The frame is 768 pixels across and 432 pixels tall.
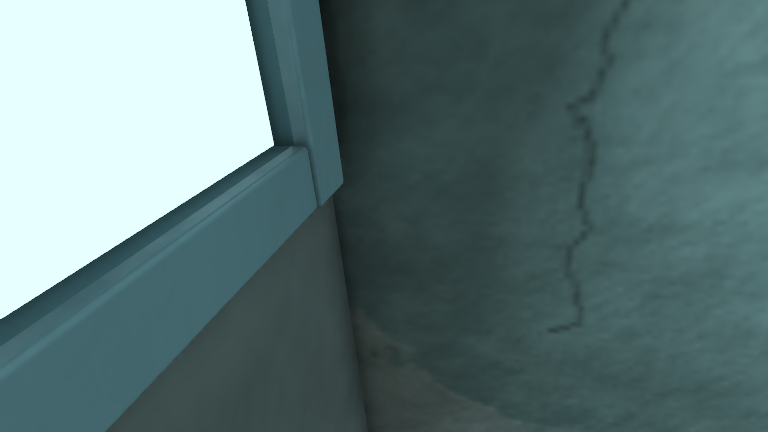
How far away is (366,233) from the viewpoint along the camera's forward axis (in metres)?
0.37

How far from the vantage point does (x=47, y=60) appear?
138mm

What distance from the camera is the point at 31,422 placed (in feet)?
0.38

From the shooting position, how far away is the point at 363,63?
1.017 feet

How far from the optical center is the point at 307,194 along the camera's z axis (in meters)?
0.26

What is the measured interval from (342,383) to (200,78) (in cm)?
29.3

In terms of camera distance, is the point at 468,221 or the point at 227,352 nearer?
the point at 227,352

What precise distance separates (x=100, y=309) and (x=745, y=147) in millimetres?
333

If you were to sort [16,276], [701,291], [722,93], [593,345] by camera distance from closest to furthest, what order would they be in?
[16,276], [722,93], [701,291], [593,345]

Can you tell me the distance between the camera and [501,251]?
344mm

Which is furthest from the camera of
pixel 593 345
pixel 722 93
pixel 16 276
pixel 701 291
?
pixel 593 345

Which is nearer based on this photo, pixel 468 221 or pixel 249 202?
pixel 249 202

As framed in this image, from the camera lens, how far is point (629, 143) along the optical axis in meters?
0.29

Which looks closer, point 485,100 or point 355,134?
point 485,100

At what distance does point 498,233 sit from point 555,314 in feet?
0.27

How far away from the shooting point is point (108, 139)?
0.522 ft

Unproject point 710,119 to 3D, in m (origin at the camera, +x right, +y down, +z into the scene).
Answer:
(0.192, -0.057, 0.268)

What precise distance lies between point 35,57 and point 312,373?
26.9 cm

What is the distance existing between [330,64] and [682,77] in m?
0.22

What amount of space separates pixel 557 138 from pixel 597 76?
4.3cm

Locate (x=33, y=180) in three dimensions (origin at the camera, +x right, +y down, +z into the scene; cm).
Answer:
(-10.4, -1.1, 13.5)

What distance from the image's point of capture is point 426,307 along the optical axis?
38.7 centimetres

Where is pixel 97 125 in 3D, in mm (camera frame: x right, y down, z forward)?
(-97, -31, 155)
